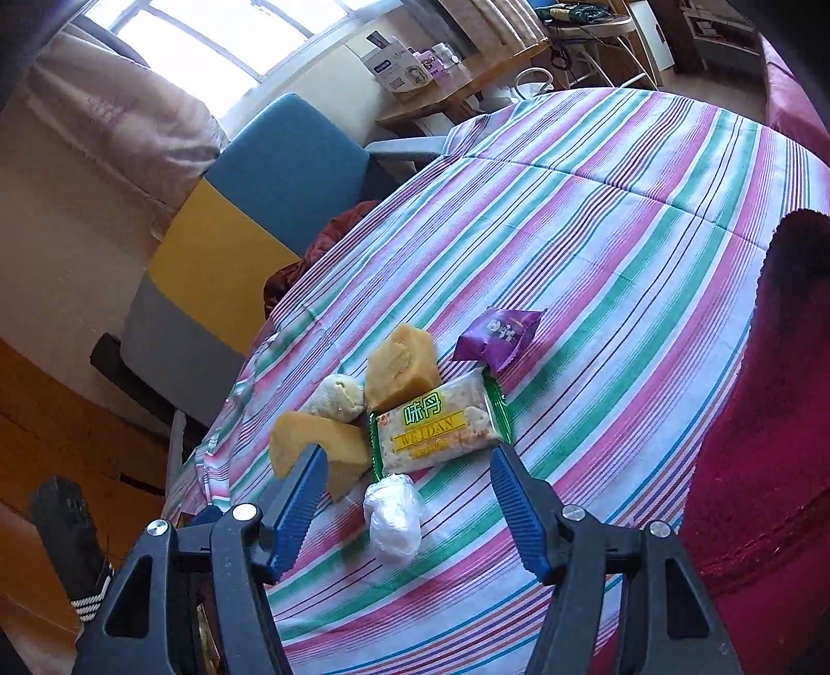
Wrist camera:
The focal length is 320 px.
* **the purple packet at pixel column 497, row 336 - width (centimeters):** 4.5
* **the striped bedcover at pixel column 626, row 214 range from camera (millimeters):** 204
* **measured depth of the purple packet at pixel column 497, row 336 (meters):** 0.202
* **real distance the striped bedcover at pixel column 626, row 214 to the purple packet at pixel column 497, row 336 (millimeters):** 170
